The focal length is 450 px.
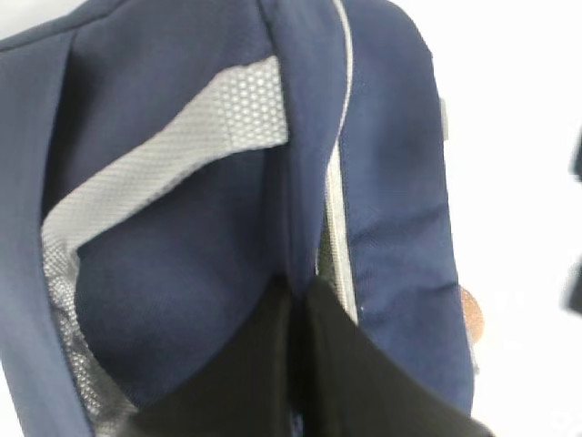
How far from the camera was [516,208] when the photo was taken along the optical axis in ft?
1.511

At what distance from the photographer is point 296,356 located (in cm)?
11.0

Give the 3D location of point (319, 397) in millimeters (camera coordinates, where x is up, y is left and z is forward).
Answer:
(-32, -5, 74)

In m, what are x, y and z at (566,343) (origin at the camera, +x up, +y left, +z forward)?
(-0.154, -0.303, 0.497)

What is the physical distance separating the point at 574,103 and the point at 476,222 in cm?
16.8

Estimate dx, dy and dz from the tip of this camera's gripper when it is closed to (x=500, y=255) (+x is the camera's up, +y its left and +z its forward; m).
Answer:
(-0.022, -0.215, 0.345)

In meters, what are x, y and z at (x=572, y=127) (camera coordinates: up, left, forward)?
(0.079, -0.296, 0.474)

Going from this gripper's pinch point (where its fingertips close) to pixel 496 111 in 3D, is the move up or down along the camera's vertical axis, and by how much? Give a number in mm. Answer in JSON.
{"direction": "up", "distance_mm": 122}

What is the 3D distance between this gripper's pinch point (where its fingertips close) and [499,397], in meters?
0.448

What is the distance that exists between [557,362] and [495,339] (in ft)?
0.296

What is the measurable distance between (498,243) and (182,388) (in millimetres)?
458

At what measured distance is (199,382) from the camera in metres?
0.068

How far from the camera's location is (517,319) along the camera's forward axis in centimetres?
47.9

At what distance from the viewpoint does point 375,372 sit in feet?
0.242

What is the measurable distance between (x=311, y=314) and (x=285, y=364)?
1.7cm

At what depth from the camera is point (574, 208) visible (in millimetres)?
492

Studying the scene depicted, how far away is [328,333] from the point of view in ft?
0.285

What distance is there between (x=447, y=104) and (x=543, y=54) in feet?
0.405

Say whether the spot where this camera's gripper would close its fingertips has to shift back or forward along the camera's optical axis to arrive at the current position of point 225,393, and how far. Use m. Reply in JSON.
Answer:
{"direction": "back", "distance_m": 0.055}

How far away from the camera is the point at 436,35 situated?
0.413 metres

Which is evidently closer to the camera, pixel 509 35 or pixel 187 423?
pixel 187 423

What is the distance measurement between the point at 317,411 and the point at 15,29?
319 millimetres

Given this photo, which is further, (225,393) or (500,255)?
(500,255)

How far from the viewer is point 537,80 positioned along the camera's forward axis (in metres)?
0.456

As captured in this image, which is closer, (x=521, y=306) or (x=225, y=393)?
(x=225, y=393)
